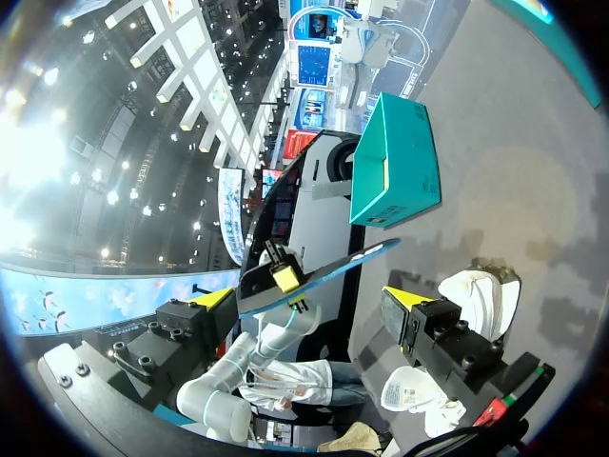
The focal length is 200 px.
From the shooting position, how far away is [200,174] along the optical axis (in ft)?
18.88

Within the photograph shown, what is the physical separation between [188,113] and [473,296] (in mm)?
6606

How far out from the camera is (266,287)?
0.32 m

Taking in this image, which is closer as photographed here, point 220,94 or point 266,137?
point 220,94

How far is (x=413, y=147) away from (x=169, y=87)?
5.81 m

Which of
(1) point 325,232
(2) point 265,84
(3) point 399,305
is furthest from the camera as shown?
(2) point 265,84

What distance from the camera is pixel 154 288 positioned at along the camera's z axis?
4.30m

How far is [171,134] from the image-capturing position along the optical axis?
4.34 meters

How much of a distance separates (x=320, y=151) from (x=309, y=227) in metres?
1.15

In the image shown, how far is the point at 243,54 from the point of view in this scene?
534.8cm

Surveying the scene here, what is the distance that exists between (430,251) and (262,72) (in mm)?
8553

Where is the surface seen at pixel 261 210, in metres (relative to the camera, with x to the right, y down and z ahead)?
(-0.666, -0.118, 2.779)

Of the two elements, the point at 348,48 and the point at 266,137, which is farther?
the point at 266,137

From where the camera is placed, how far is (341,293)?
2.53 metres

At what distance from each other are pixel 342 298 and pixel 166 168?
5402 millimetres

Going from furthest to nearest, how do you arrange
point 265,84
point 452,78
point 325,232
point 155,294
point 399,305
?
point 265,84 → point 155,294 → point 325,232 → point 452,78 → point 399,305

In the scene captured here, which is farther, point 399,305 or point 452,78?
point 452,78

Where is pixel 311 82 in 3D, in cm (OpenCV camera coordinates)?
(10.0, -475.5, 586.8)

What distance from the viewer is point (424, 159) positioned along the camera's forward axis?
402 millimetres

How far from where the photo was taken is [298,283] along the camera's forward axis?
0.24 m

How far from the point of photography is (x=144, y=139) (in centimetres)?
352.9

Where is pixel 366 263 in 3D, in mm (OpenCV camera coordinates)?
(268, 203, 893)

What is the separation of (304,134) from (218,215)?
4193mm
